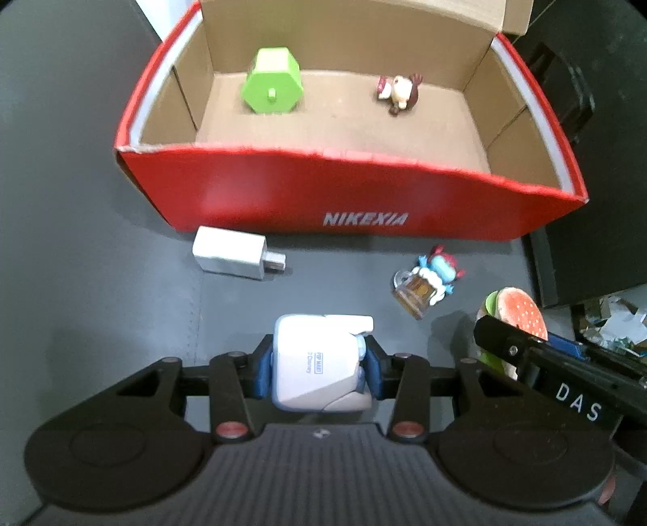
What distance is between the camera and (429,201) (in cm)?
17.7

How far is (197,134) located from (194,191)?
0.384 feet

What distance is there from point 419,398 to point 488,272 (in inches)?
8.52

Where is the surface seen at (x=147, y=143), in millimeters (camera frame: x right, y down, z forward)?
(-106, -80, 157)

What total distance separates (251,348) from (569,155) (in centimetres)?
28.7

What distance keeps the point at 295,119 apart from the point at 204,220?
5.47 inches

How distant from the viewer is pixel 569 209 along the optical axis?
17.1 centimetres

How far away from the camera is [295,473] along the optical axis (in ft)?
0.159

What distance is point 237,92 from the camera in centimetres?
27.9

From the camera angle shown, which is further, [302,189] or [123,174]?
[123,174]

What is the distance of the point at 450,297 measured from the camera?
0.235 metres

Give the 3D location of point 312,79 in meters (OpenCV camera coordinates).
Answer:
(-0.006, -0.213, 0.291)

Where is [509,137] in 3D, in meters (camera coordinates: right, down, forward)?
(0.192, -0.135, 0.241)

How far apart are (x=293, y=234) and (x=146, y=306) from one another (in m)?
0.128

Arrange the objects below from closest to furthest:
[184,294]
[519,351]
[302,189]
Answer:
[519,351]
[302,189]
[184,294]

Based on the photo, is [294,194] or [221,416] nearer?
[221,416]

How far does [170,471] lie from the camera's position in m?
0.044

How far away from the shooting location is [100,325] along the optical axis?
0.192m

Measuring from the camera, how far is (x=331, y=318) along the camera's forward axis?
134 mm

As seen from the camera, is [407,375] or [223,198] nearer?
[407,375]

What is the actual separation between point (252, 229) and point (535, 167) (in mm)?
252

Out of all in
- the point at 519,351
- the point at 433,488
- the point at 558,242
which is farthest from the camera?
the point at 558,242

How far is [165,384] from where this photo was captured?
7.7cm
